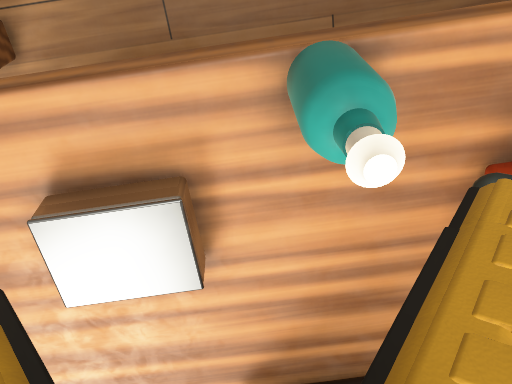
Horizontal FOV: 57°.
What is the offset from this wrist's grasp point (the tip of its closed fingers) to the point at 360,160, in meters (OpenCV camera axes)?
(0.074, -0.038, 0.186)

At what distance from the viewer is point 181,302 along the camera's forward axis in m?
0.607

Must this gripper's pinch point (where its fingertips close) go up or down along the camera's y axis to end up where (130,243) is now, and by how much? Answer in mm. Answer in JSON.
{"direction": "down", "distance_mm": 36}

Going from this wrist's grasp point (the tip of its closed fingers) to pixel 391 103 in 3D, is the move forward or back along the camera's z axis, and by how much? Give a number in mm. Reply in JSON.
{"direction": "forward", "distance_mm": 243}

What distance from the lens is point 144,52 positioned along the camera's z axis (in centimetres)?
118.9

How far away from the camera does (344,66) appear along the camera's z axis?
0.369 meters

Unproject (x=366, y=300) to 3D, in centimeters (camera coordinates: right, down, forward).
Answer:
(14.7, 14.4, 62.1)

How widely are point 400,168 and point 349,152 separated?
3.7 centimetres

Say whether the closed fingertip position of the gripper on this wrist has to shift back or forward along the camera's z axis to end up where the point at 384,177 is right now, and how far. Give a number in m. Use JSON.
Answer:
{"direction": "forward", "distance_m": 0.187}

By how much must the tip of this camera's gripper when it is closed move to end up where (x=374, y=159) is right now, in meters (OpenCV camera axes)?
(0.081, -0.038, 0.180)

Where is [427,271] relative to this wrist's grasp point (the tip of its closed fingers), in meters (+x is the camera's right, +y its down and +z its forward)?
(0.037, -0.003, -0.033)

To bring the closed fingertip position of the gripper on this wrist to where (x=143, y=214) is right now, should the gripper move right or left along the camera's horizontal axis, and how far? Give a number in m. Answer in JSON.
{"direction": "left", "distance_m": 0.107}

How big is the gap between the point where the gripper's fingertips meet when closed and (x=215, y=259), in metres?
0.465

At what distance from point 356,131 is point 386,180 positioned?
0.143 ft

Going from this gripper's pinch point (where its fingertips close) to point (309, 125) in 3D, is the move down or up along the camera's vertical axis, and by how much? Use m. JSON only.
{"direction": "up", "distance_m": 0.070}

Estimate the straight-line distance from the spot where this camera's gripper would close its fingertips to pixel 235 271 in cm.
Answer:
47.7

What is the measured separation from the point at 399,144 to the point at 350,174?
0.121ft

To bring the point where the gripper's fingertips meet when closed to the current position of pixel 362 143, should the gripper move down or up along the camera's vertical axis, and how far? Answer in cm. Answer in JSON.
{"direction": "up", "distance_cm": 4.9}

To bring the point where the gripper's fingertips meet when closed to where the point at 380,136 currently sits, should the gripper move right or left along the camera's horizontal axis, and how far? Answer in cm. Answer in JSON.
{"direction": "right", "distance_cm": 8.6}

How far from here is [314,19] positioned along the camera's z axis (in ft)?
3.834
